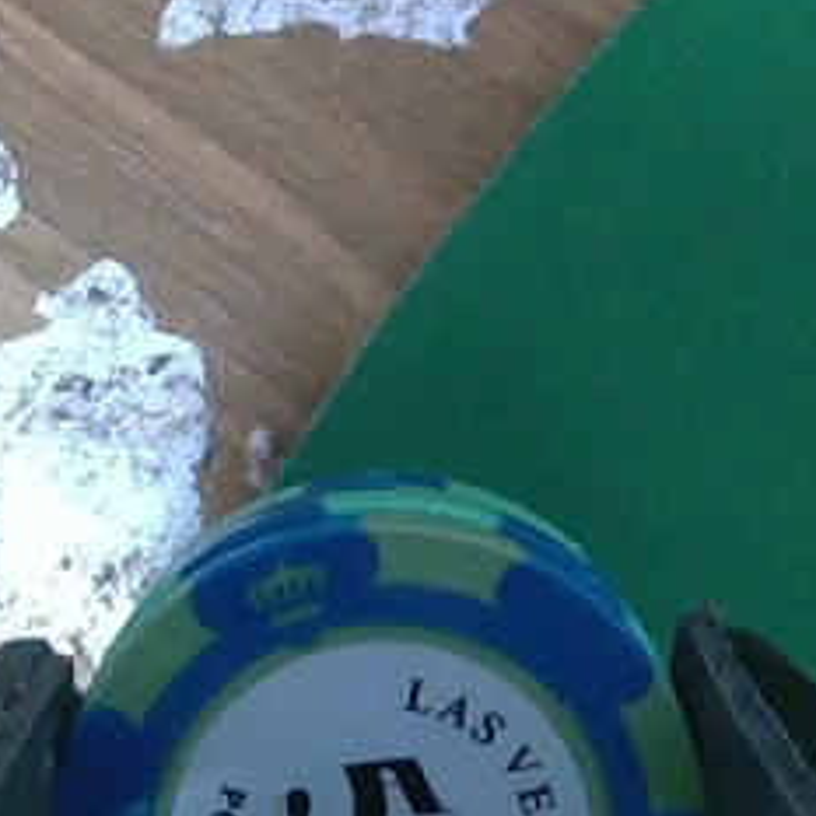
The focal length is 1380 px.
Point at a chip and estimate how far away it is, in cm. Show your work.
Position in the image: (379, 786)
Edges: (62, 771), (699, 778)
Size in the image = √((699 − 62)² + (778 − 771)²) = 637 px
True size ≈ 3.8 cm
Distance = focal length × true size ÷ size in the image = 1380 × 3.8 ÷ 637 = 8.2 cm
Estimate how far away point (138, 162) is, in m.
0.110
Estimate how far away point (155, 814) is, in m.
0.082
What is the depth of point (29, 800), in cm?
8.3
